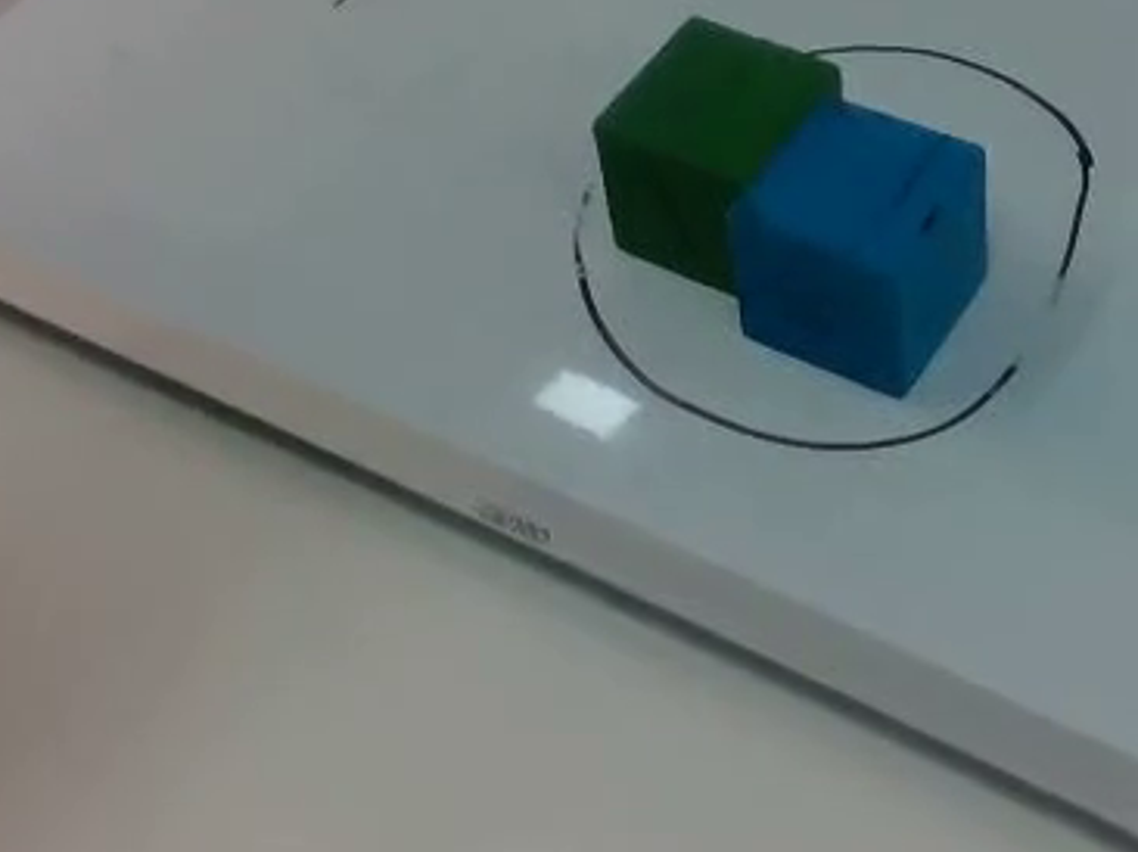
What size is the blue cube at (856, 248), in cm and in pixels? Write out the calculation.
Actual size ~ 6.7 cm
Edge pixels: (810, 363), (906, 124)
Size in pixels = sqrt((906 - 810)**2 + (363 - 124)**2) = 258 px
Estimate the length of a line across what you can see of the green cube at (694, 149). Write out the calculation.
Actual size ~ 6.7 cm
Edge pixels: (635, 256), (755, 42)
Size in pixels = sqrt((755 - 635)**2 + (256 - 42)**2) = 245 px
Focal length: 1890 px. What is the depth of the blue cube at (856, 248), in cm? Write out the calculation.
Depth = focal length * actual size / size in pixels = 1890 * 6.7 / 258 = 49.1 cm
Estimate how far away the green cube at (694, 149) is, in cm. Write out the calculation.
Depth = focal length * actual size / size in pixels = 1890 * 6.7 / 245 = 51.7 cm
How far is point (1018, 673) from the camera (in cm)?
44.0
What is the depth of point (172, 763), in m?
0.448
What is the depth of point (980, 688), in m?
0.438
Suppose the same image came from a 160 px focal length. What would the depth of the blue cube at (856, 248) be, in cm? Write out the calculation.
Depth = focal length * actual size / size in pixels = 160 * 6.7 / 258 = 4.2 cm
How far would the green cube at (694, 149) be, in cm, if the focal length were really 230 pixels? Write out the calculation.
Depth = focal length * actual size / size in pixels = 230 * 6.7 / 245 = 6.3 cm
